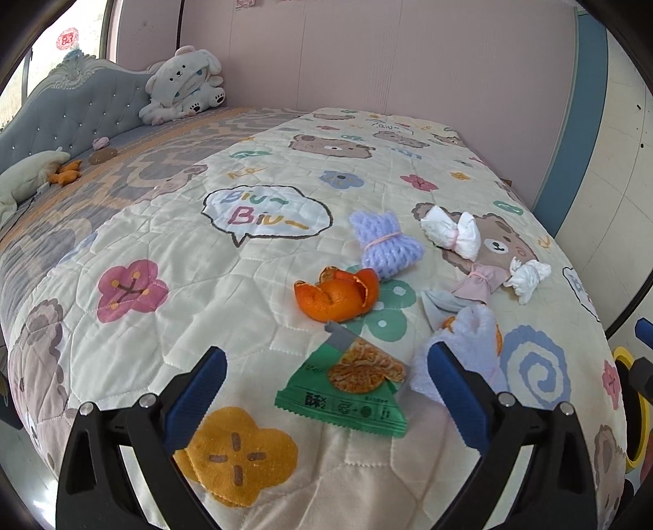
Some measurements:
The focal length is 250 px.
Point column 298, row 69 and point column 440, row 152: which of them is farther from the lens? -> point column 298, row 69
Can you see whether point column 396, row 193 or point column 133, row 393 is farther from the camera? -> point column 396, row 193
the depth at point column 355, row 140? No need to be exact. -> 717 mm
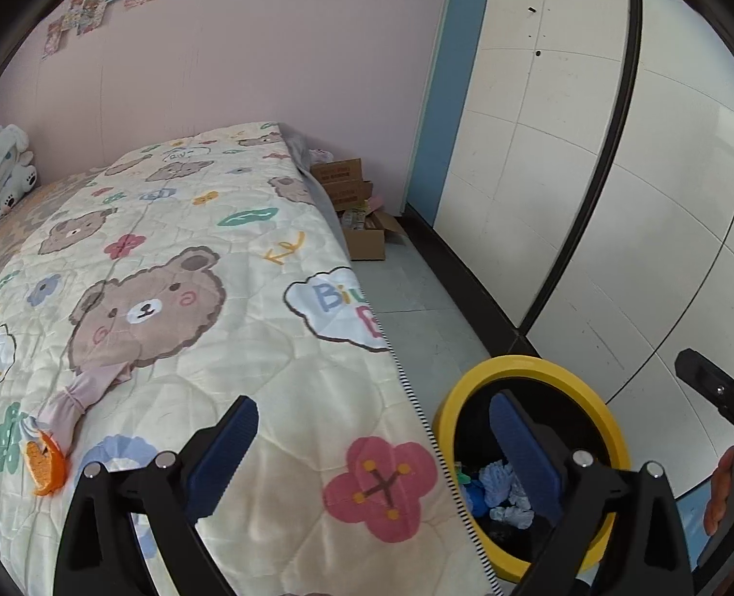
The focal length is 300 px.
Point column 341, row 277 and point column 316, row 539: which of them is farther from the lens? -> point column 341, row 277
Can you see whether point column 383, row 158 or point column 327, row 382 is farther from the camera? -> point column 383, row 158
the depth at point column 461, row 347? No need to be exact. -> 1111 mm
